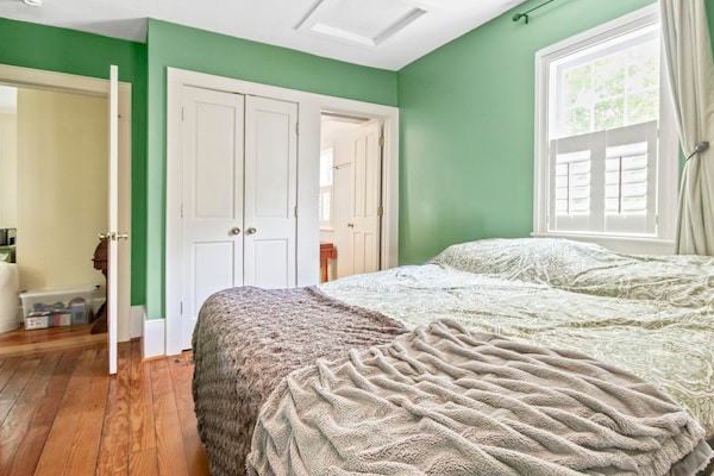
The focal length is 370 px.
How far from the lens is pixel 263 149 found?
10.5ft

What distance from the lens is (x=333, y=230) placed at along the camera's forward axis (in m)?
5.25

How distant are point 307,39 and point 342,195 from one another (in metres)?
2.26

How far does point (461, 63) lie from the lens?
123 inches

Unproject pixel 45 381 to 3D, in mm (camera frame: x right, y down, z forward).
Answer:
(-1957, 901, 2319)

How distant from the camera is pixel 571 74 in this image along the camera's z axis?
243cm

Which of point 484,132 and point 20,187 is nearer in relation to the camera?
point 484,132

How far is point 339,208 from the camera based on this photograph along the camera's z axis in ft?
16.8

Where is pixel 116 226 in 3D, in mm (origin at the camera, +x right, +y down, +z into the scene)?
(-1562, -74, 2390)

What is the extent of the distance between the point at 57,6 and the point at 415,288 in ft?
10.1

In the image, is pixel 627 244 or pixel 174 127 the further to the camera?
pixel 174 127

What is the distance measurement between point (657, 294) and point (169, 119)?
3.12m

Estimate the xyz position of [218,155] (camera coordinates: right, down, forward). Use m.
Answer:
(-1.13, -0.67, 3.01)

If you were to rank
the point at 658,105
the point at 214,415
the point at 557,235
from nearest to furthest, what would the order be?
the point at 214,415 → the point at 658,105 → the point at 557,235

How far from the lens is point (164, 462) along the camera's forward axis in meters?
1.59

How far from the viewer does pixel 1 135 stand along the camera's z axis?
4697 mm

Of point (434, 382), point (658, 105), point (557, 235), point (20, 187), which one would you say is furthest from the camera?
point (20, 187)

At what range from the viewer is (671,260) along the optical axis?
5.58 feet

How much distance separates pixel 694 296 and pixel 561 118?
1.45 m

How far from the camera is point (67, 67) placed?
2852 millimetres

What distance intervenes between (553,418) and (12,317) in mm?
4468

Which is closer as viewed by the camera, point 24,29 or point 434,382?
point 434,382

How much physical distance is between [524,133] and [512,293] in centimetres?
140
